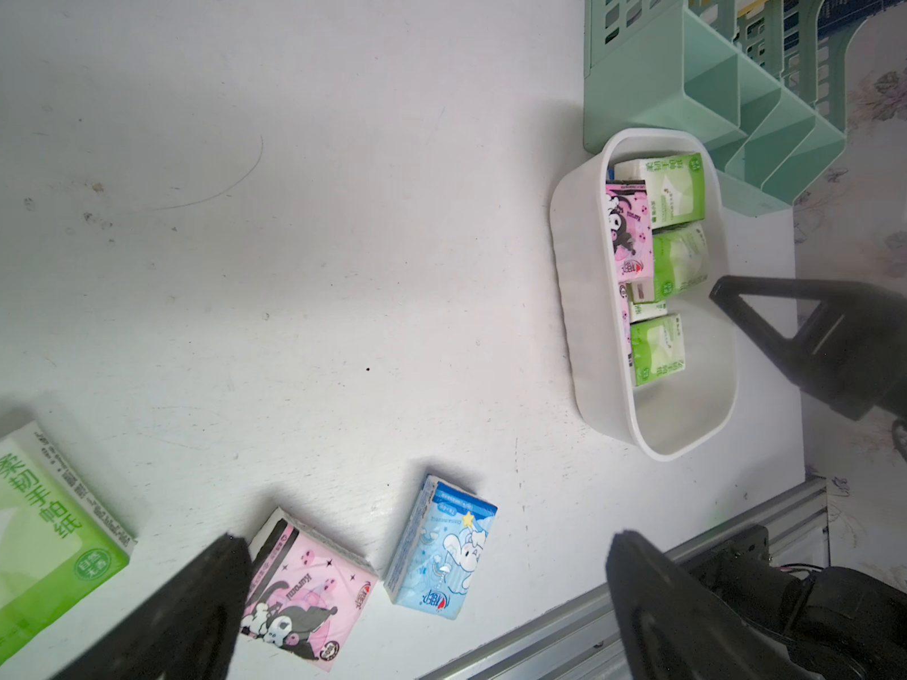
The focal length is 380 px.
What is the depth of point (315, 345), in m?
0.241
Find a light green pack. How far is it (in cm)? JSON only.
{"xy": [9, 542], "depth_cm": 15.5}
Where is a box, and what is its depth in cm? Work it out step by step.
Location: (440, 548)
Edge pixels: (402, 534), (478, 564)
Apparent span = √((478 − 402)² + (564 − 534)²) = 82 px
Physical span ≈ 5.6 cm
Depth = focal length × physical span ÷ apparent span = 380 × 5.6 ÷ 82 = 26.0 cm
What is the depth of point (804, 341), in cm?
25.6
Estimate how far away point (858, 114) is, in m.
0.571
